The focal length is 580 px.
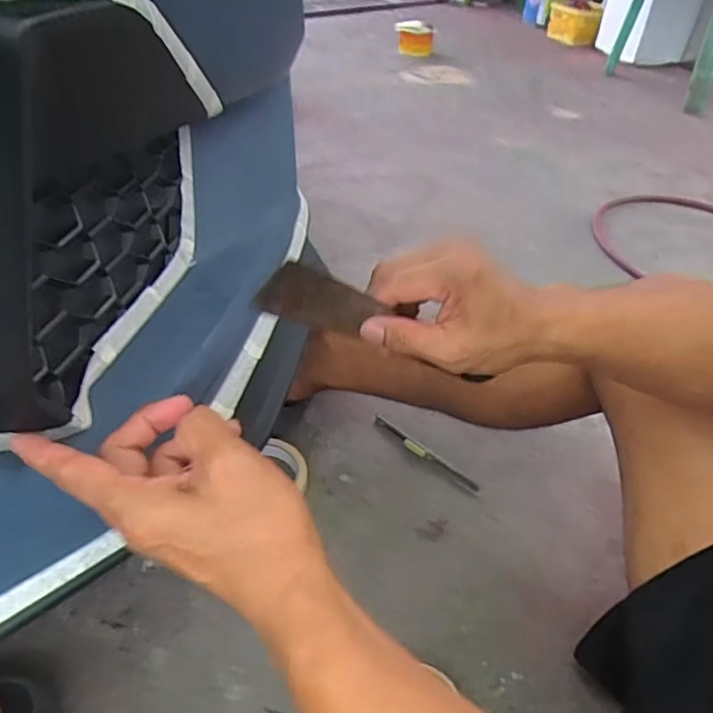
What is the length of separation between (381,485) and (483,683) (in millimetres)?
220

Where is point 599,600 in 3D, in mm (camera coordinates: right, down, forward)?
(232, 233, 557)

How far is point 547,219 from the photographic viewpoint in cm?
121.1

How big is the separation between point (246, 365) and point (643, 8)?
2471 millimetres

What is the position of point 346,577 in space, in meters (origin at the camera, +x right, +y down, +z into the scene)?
(-0.009, 0.211, 0.556)

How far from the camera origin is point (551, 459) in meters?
0.686

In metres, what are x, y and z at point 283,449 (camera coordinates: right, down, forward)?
(-0.082, 0.104, 0.655)

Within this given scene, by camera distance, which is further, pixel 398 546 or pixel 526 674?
pixel 398 546

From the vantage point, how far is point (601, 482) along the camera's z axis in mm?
661

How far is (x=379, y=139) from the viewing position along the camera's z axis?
53.31 inches

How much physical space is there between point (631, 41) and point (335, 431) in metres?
2.380

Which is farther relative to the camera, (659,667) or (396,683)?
(659,667)

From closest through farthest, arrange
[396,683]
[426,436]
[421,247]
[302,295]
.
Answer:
[396,683]
[302,295]
[426,436]
[421,247]

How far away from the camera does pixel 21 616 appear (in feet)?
1.097

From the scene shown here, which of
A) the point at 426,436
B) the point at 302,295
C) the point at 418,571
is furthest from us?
the point at 426,436

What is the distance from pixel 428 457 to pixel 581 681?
0.264 m

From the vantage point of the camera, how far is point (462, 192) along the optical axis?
4.046 ft

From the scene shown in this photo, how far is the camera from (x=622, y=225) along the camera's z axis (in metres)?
1.204

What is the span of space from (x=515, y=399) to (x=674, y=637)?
0.727 ft

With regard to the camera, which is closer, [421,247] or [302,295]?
[302,295]

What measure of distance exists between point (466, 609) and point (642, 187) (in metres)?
1.149

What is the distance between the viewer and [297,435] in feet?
2.270

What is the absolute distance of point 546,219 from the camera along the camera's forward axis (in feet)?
3.970
